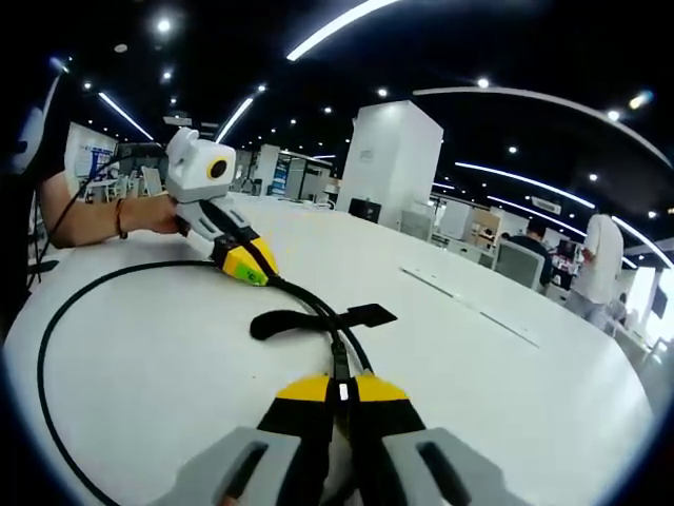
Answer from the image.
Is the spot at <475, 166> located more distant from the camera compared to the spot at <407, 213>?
Yes
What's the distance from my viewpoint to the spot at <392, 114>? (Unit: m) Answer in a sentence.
The depth of the spot at <392, 114> is 2.50 meters.
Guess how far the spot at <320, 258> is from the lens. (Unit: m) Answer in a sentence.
Looking through the camera, the spot at <320, 258> is about 0.35 meters away.
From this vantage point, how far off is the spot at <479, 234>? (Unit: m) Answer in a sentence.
The range from the camera to the spot at <479, 234> is 2.42 meters.
